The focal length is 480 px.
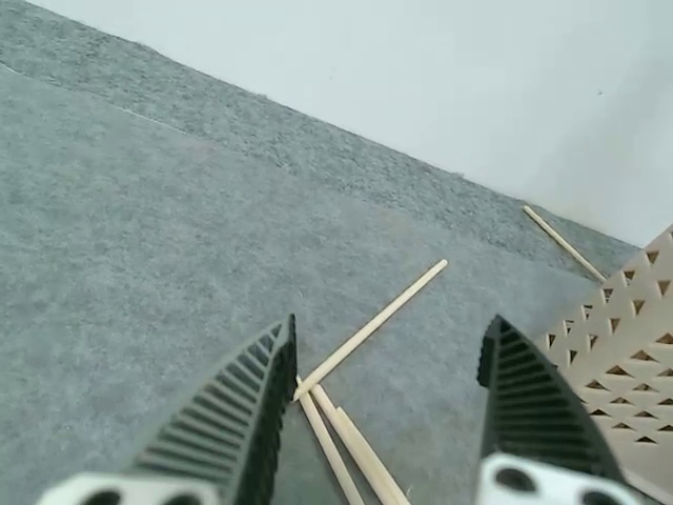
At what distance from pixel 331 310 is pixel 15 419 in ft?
0.436

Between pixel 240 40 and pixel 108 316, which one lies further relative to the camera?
pixel 240 40

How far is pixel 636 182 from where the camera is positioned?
1.671 feet

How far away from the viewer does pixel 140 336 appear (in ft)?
0.620

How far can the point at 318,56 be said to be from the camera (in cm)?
39.2

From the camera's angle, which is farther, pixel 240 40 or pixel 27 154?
pixel 240 40

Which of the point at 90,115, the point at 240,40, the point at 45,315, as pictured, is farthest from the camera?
the point at 240,40

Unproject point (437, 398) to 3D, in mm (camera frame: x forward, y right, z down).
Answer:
(233, 54, 73)

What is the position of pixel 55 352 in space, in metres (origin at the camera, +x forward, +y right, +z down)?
(0.172, -0.098, 0.037)

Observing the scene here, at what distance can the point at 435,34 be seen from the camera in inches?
15.63

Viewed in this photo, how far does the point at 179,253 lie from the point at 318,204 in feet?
0.321

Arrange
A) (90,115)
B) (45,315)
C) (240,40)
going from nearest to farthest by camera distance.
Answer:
(45,315), (90,115), (240,40)

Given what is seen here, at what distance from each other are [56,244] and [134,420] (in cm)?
8.0

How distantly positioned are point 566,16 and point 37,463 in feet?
1.478

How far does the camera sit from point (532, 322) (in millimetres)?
304

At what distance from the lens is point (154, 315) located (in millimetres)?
196

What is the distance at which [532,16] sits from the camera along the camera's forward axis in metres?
0.387

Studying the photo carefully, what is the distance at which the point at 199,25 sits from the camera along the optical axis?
36.3 centimetres

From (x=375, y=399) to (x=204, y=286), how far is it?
0.303ft

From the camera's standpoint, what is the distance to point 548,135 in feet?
1.524

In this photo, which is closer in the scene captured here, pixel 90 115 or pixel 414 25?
pixel 90 115

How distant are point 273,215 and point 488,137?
0.286m

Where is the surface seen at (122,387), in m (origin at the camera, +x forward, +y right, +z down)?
(0.175, -0.075, 0.050)
